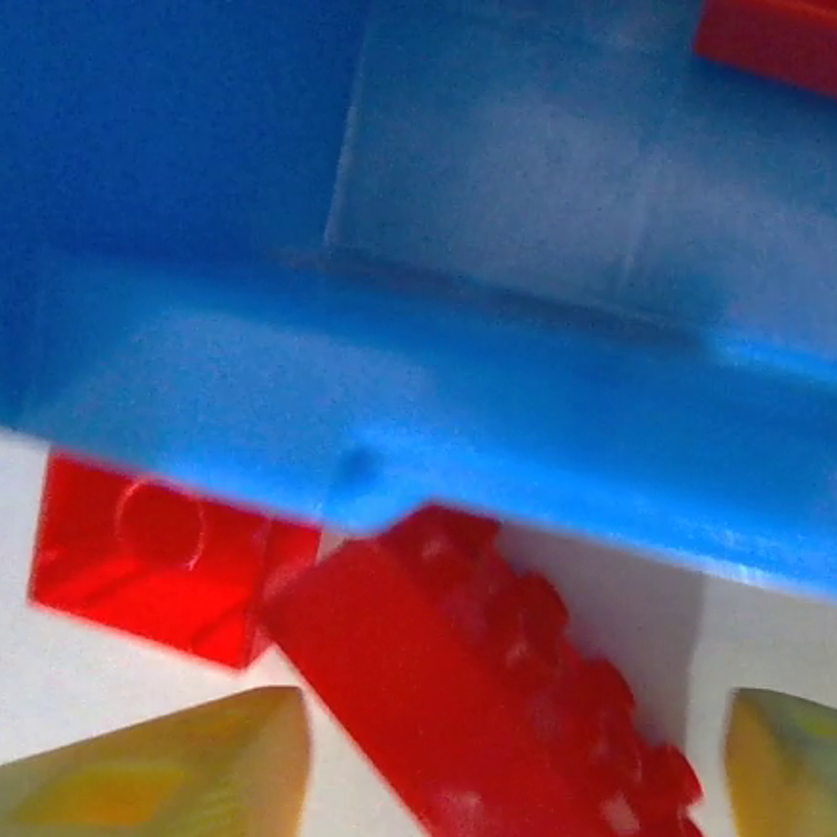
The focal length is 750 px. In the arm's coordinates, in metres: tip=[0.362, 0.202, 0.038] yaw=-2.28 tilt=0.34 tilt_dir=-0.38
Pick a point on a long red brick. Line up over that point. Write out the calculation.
Long red brick: pixel (493, 742)
Spot straight below the gripper: (518, 723)
Gap right in the picture ~ -0.001 m
Gap up in the picture ~ 0.002 m
Picture right, in the arm's axes = (cos(yaw), sin(yaw)) = (cos(-2.28), sin(-2.28)) = (-0.651, -0.759)
Picture up, in the arm's axes = (-sin(yaw), cos(yaw)) = (0.759, -0.651)
Move = gap right * picture right + gap up * picture up = -0.001 * (-0.651, -0.759) + 0.002 * (0.759, -0.651) = (0.002, -0.001) m
Goal = tip + move = (0.362, 0.202) + (0.002, -0.001) = (0.364, 0.201) m
Distance to move = sqrt(0.002**2 + (-0.001)**2) = 0.002 m
Lined up to begin with (within 0.02 m)? 0.002 < 0.02, so yes
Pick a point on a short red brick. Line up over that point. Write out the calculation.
Short red brick: pixel (160, 562)
Spot straight below the gripper: (518, 723)
Gap right in the picture ~ -0.045 m
Gap up in the picture ~ 0.019 m
Picture right, in the arm's axes = (cos(yaw), sin(yaw)) = (cos(-2.28), sin(-2.28)) = (-0.651, -0.759)
Picture up, in the arm's axes = (-sin(yaw), cos(yaw)) = (0.759, -0.651)
Move = gap right * picture right + gap up * picture up = -0.045 * (-0.651, -0.759) + 0.019 * (0.759, -0.651) = (0.044, 0.022) m
Goal = tip + move = (0.362, 0.202) + (0.044, 0.022) = (0.406, 0.224) m
Distance to move = sqrt(0.044**2 + 0.022**2) = 0.049 m
Lined up to begin with (within 0.02 m)? 0.049 >= 0.02, so no
